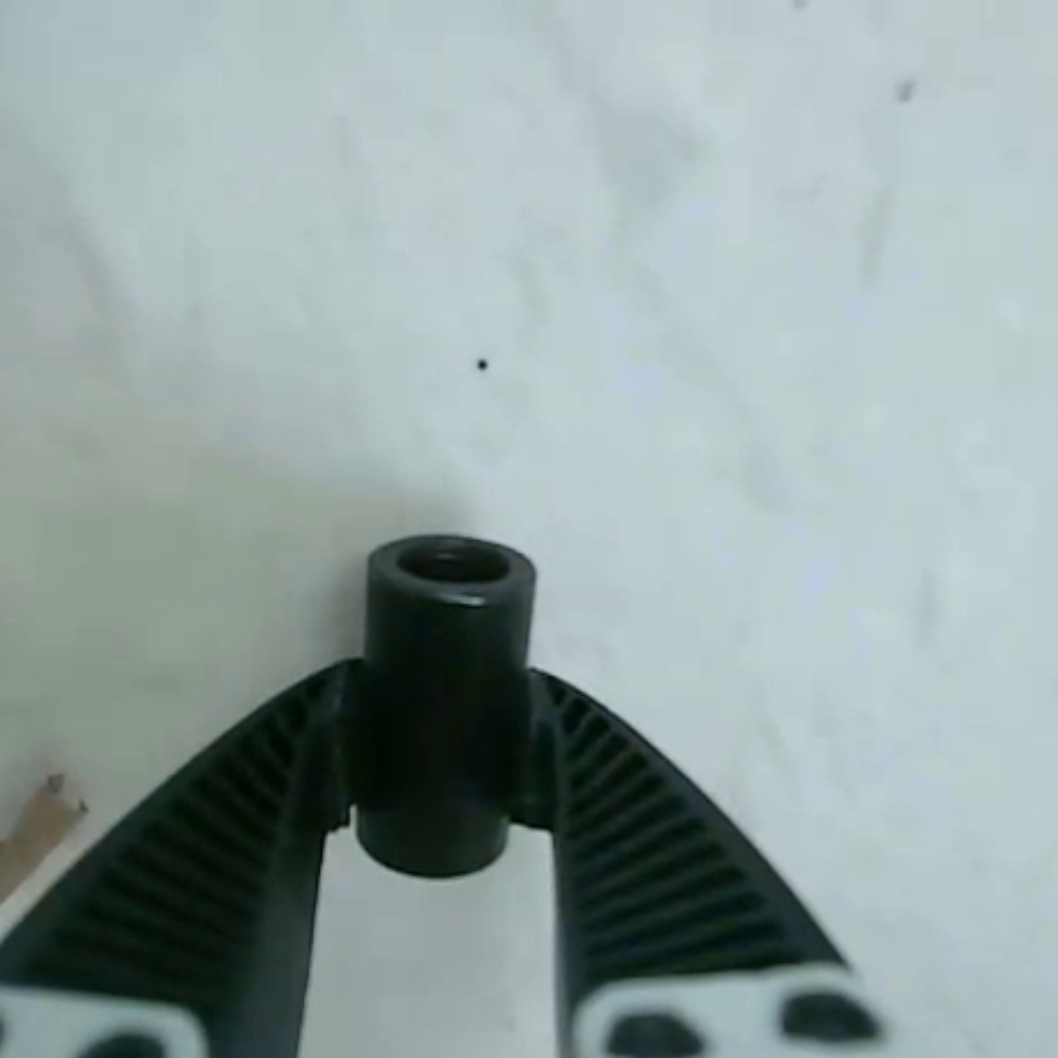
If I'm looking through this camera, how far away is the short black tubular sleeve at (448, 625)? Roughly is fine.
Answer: Roughly 4 in.
